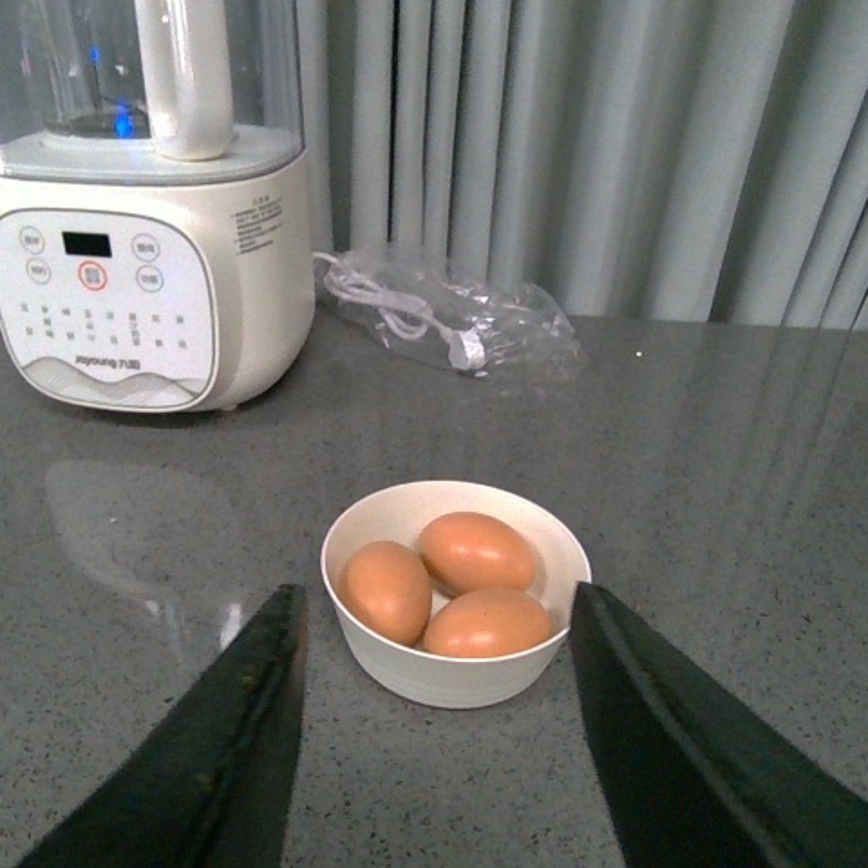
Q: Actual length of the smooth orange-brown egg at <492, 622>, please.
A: Probably 50 mm.
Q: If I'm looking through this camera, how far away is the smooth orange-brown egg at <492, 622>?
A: It's 290 mm away.
